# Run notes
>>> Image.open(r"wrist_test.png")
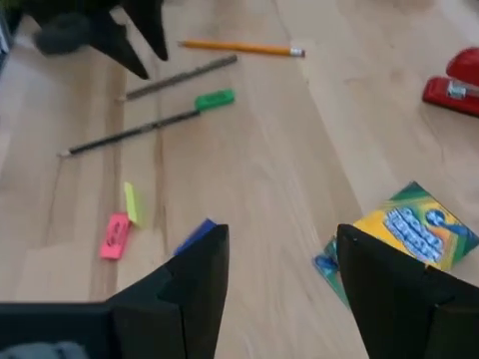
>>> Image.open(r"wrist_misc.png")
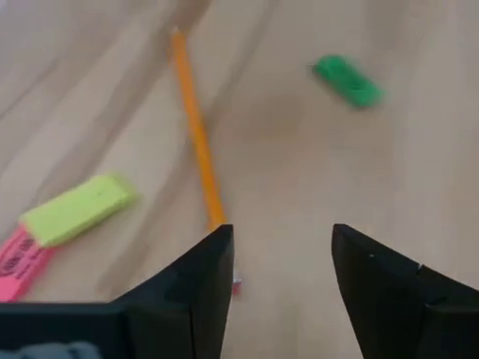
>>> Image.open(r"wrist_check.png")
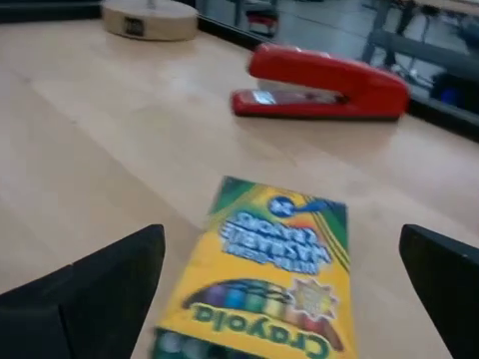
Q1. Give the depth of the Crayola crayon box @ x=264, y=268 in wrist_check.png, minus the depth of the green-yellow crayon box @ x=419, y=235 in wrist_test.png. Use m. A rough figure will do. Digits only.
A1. -0.13

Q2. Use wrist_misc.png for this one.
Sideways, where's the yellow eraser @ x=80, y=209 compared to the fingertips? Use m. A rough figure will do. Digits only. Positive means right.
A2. -0.10

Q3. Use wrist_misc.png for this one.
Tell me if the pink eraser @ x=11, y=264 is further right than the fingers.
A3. no

